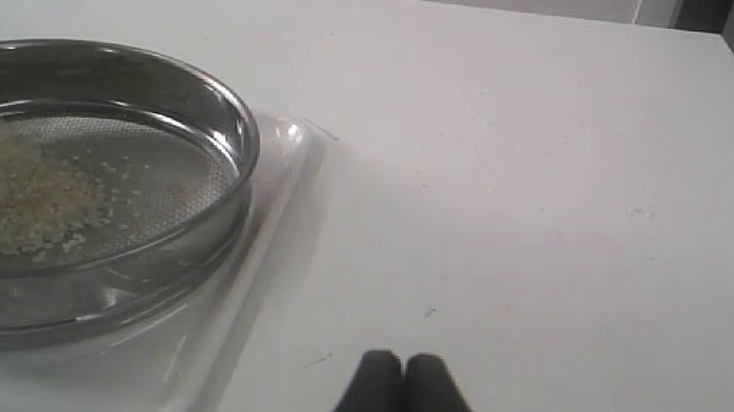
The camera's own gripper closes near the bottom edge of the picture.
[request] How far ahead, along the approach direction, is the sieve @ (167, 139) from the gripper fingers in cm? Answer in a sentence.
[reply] The approach-axis offset between the TCP and the sieve @ (167, 139) is 31.7 centimetres.
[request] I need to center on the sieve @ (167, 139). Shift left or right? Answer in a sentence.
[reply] In this image, the sieve @ (167, 139) sits on the gripper's left.
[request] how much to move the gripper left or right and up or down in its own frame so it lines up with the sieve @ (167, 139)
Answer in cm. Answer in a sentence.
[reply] Aligning the claw with the sieve @ (167, 139) in the gripper's own frame takes 13.8 centimetres left and 3.2 centimetres down.
